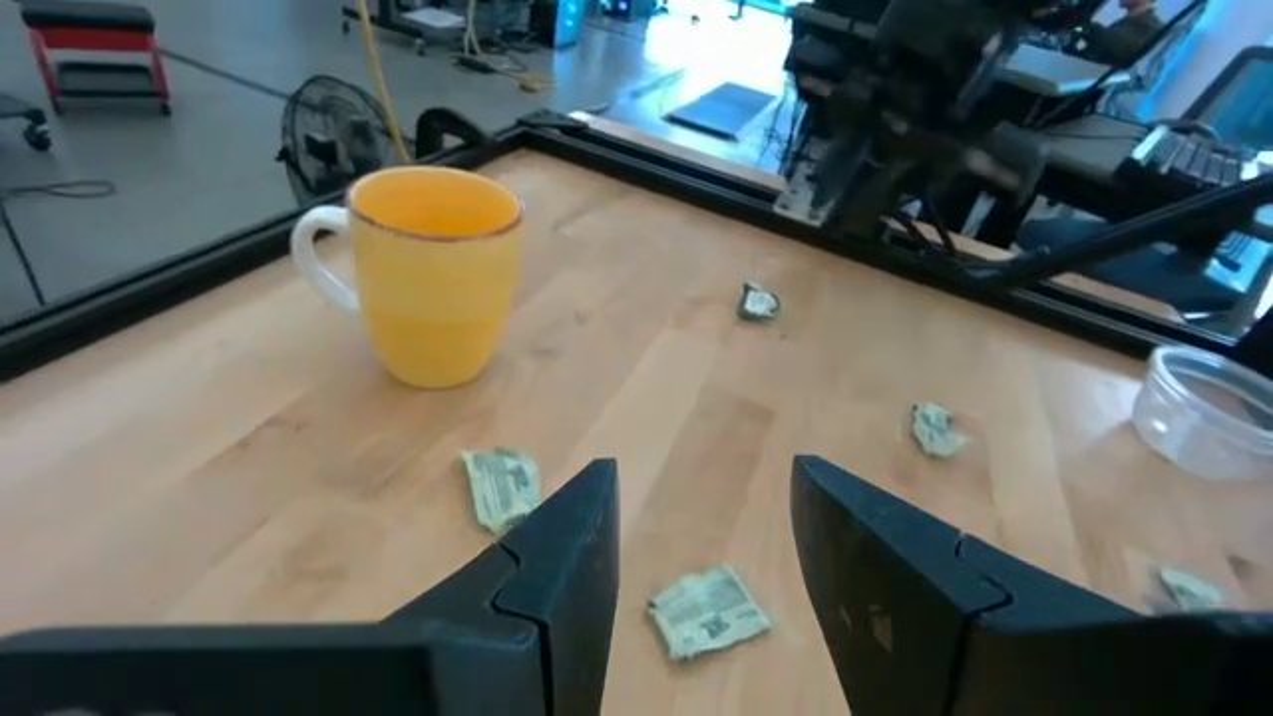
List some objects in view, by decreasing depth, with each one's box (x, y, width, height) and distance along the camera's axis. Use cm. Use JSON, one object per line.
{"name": "black fan", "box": [276, 76, 116, 129], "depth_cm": 163.5}
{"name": "computer keyboard", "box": [1118, 125, 141, 76], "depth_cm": 83.3}
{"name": "crumpled paper piece", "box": [911, 402, 58, 57], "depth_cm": 42.8}
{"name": "clear plastic container", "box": [1134, 346, 139, 133], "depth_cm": 42.4}
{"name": "yellow mug", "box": [290, 167, 233, 221], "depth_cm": 30.1}

